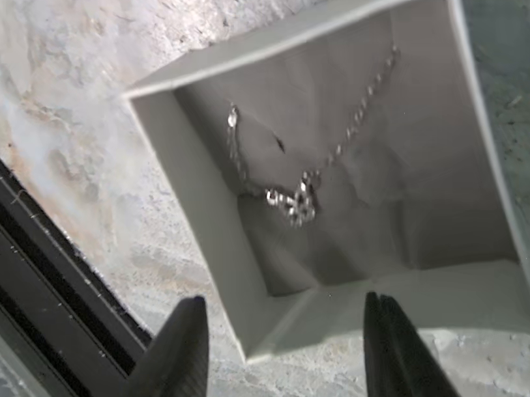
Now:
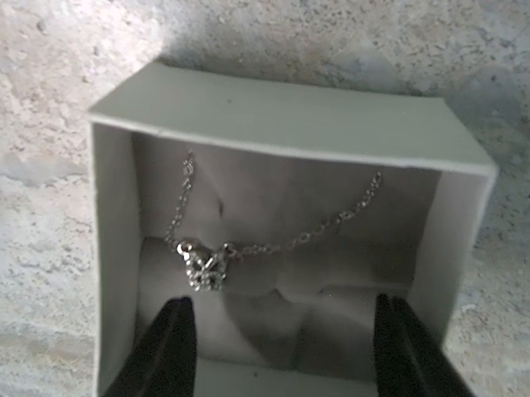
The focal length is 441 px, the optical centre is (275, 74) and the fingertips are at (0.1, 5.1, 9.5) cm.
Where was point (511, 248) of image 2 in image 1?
out of view
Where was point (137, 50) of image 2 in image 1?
out of view
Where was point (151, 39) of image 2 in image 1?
out of view
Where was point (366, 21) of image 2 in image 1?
out of view
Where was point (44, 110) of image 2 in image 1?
[190, 51]
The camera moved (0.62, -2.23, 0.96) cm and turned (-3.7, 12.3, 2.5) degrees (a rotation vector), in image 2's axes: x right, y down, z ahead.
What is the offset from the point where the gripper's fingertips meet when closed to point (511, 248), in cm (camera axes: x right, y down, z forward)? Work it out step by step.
In image 1: out of view, so can't triangulate
Depth by eye ~ 11.7 cm
Right of the camera ~ 6.3 cm
Down from the camera ~ 4.3 cm
Offset = (right, down, depth) - fingertips = (6.3, 4.3, 11.7) - (0.1, 5.1, 9.5) = (6.2, -0.8, 2.2) cm
Between the fingers? no
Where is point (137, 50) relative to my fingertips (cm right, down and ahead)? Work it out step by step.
In image 1: out of view, so can't triangulate
Depth by eye ~ 10.9 cm
Right of the camera = (x - centre x) * depth / focal length = (137 - 275) * 10.9 / 441 = -3.4 cm
Down from the camera = (y - centre y) * depth / focal length = (50 - 74) * 10.9 / 441 = -0.6 cm
Offset = (right, down, depth) - fingertips = (-3.4, -0.6, 10.9) - (0.1, 5.1, 9.5) = (-3.5, -5.7, 1.4) cm
Between the fingers? no
